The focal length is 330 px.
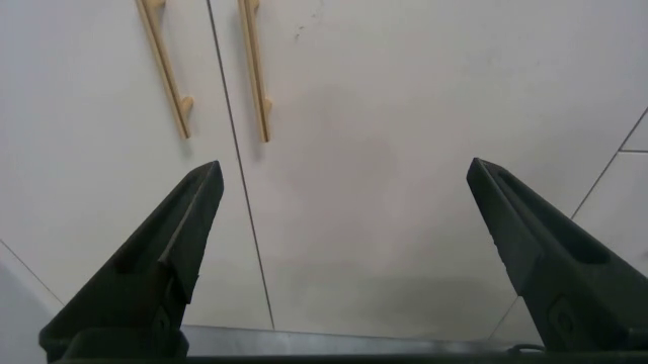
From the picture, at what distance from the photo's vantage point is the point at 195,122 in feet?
1.091

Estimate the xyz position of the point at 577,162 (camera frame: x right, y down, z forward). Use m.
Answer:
(0.272, -0.025, 0.349)

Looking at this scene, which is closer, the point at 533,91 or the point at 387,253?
the point at 533,91

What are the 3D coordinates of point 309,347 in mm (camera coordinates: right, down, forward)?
(-34, 367, 742)

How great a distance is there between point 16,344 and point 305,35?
0.735 meters

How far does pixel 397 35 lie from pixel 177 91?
20.4 cm

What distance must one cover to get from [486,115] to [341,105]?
13.9cm

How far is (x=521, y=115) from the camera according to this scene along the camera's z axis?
1.030 feet

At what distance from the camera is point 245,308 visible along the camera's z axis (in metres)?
0.598

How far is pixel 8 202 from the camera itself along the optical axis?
1.393 feet

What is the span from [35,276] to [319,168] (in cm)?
53.9

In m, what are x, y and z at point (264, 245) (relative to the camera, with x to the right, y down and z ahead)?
(-0.084, 0.084, 0.466)

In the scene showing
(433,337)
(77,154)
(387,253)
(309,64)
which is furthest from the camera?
(433,337)

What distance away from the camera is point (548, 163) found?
351 millimetres

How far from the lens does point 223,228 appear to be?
0.443 meters

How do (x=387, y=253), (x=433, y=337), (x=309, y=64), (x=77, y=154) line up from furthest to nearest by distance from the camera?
(x=433, y=337) > (x=387, y=253) > (x=77, y=154) > (x=309, y=64)

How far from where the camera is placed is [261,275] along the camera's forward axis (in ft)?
1.707

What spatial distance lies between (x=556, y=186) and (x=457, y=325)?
35.5 centimetres

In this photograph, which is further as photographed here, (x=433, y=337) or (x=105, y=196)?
(x=433, y=337)

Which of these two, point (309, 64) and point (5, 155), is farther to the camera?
point (5, 155)

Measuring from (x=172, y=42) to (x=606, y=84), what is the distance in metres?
0.384

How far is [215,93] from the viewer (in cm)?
31.0

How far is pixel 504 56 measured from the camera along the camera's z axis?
0.907 ft
